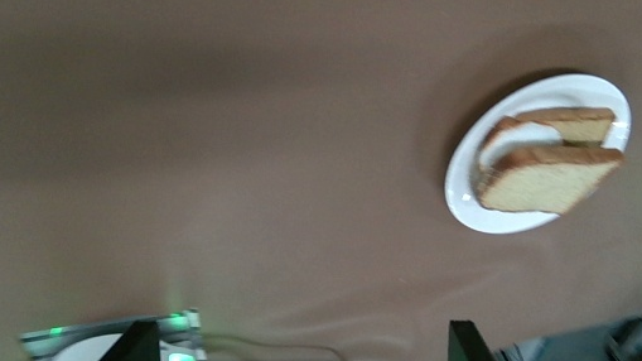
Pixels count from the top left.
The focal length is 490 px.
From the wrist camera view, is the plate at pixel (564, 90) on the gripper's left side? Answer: no
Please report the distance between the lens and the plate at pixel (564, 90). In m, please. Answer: 0.495 m
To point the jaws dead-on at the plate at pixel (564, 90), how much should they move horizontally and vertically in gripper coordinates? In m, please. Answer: 0.241 m to the right, 0.089 m up
